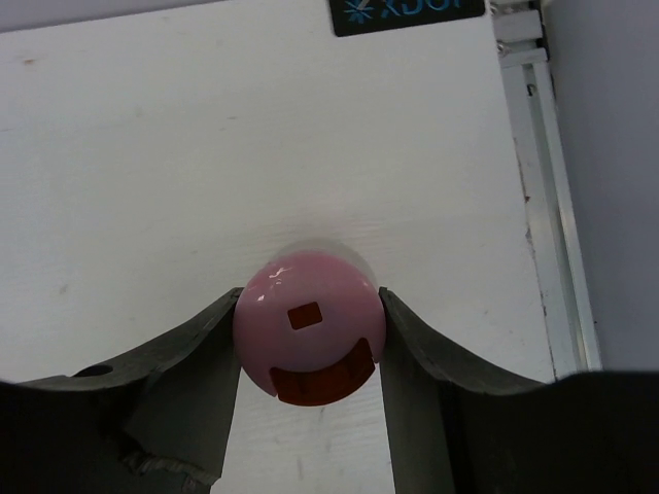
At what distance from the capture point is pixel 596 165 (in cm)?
29.6

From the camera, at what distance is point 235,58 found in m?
0.280

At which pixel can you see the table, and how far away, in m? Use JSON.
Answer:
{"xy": [154, 154], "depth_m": 0.278}

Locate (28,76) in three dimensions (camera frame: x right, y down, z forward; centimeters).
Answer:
(-20.7, -12.1, 27.4)

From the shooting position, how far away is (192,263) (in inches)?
10.96

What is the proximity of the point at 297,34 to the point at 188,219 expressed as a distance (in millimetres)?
151

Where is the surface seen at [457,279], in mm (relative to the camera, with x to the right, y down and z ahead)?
(91, 19, 286)

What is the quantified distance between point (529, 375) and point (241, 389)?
20.5cm

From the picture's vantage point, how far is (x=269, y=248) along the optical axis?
0.281 meters

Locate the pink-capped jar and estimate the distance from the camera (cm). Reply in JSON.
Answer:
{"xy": [309, 329], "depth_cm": 11.9}

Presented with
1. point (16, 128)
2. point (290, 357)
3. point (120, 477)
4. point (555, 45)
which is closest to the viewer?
point (120, 477)

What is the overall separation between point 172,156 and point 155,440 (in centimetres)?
24.6

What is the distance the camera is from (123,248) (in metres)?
0.276

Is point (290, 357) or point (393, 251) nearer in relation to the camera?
point (290, 357)

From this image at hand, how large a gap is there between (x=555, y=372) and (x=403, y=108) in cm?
22.5

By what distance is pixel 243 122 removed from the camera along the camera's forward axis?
0.280 m

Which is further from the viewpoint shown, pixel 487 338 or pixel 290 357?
pixel 487 338

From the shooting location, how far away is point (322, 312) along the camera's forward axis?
0.119 meters

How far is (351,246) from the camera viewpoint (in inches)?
11.14
